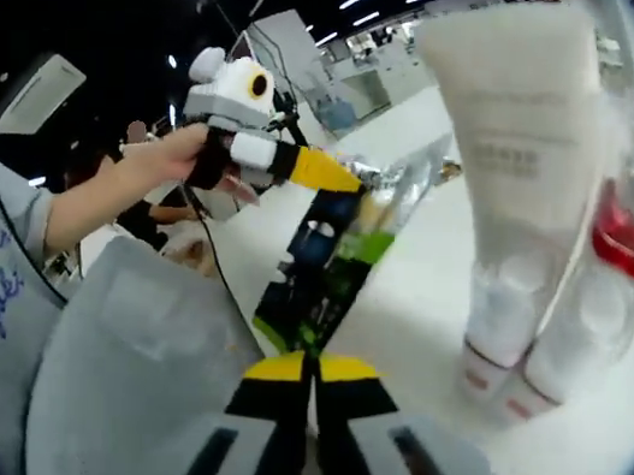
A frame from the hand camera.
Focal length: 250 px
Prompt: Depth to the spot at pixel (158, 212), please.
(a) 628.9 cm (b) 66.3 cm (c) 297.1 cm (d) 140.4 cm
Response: (d)

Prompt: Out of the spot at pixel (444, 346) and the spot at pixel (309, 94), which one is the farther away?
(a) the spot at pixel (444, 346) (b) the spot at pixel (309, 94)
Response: (b)

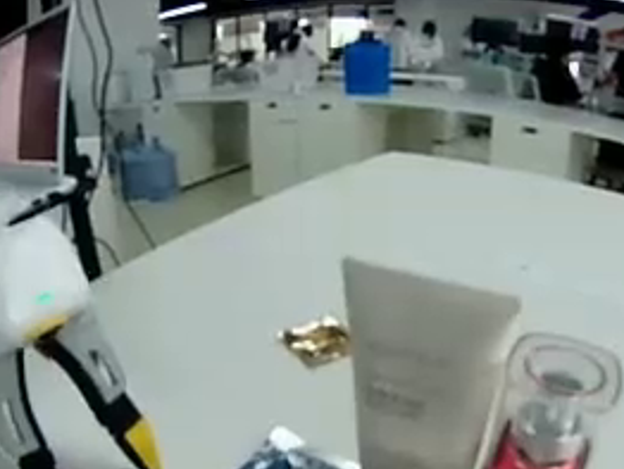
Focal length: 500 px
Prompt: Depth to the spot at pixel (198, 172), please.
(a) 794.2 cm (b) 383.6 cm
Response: (b)

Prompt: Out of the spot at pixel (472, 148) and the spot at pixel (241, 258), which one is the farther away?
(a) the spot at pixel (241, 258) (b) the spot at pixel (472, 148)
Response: (b)

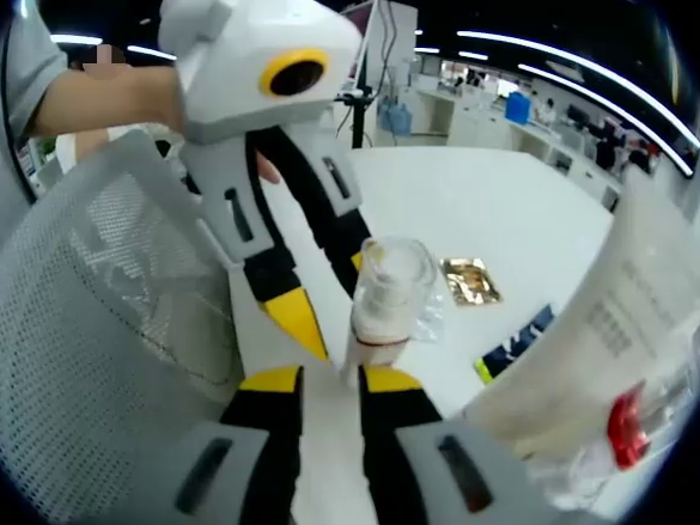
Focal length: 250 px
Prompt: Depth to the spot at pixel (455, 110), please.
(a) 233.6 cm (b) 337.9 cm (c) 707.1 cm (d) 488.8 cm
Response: (a)

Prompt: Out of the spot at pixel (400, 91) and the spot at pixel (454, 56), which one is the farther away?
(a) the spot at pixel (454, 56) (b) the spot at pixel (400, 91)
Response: (a)

